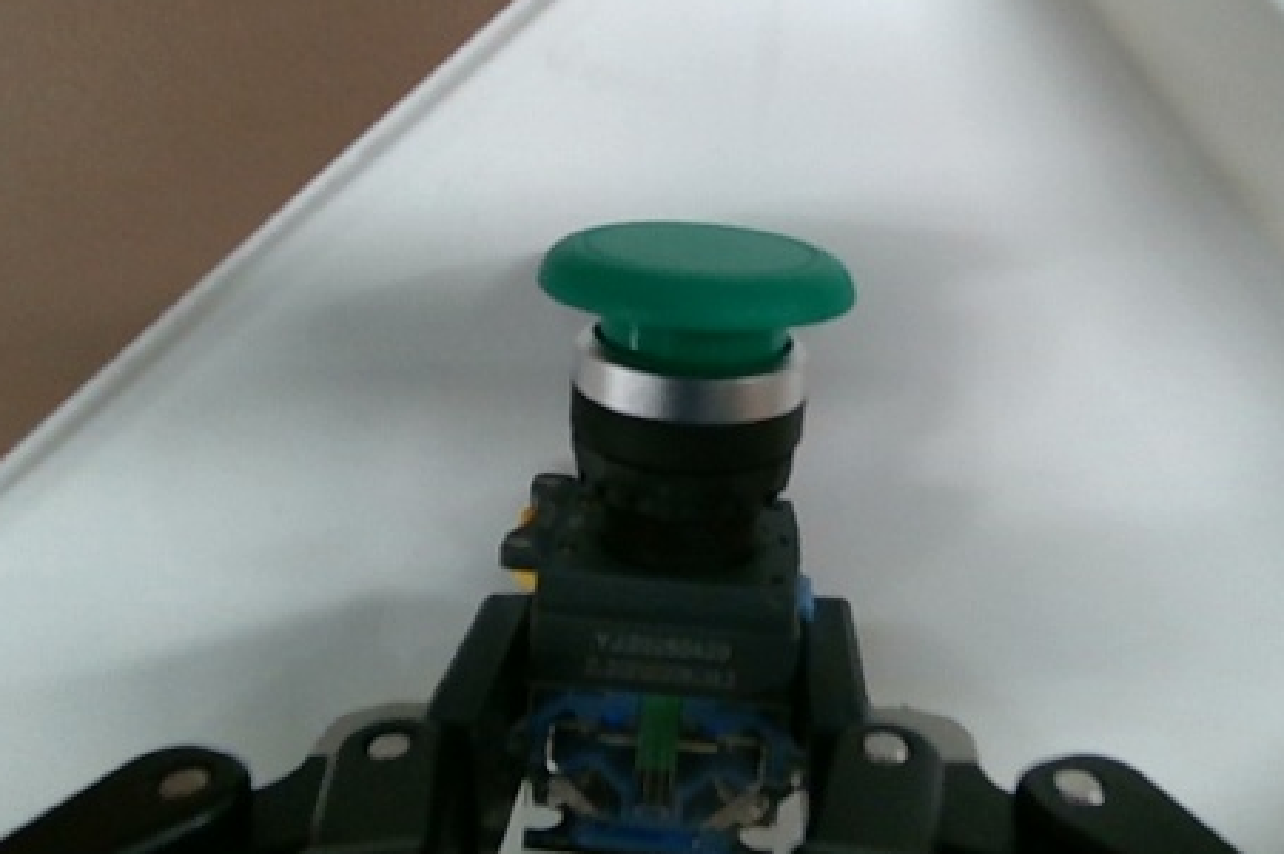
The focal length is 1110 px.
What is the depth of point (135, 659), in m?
0.253
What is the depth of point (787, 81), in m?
0.228
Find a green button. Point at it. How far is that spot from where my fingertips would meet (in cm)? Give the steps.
Where the fingertips would meet: at (671, 664), depth ~ 16.4 cm
Green button: at (690, 300), depth ~ 13.8 cm
Forward = object depth - fingertip depth = 13.8 - 16.4 = -2.6 cm
Right of the fingertips ~ 0.4 cm
Down from the fingertips ~ -5.5 cm
Straight-line distance = sqrt(forward**2 + right**2 + down**2) = sqrt((-2.6)**2 + 0.4**2 + (-5.5)**2) = 6.1 cm
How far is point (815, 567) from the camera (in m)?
0.244
